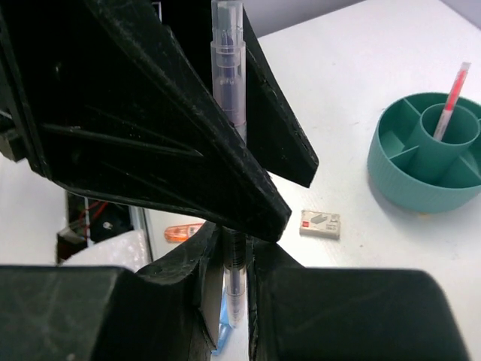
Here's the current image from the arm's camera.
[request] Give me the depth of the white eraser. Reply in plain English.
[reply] The camera is 412 mm from the white eraser.
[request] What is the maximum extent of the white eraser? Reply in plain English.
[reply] I'd guess 54 mm.
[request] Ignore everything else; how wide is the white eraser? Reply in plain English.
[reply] That'd be about 34 mm.
